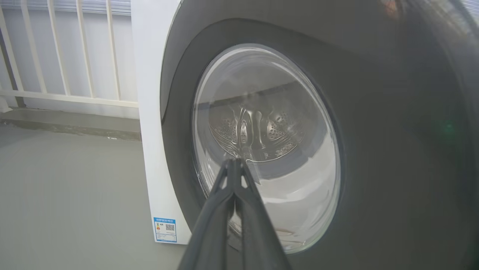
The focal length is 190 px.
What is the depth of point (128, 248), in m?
0.565
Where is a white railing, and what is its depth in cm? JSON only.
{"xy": [92, 99], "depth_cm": 115.9}
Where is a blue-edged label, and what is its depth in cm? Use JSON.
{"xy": [165, 225], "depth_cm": 54.3}
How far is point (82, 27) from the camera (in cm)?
98.6
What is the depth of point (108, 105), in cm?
123.3
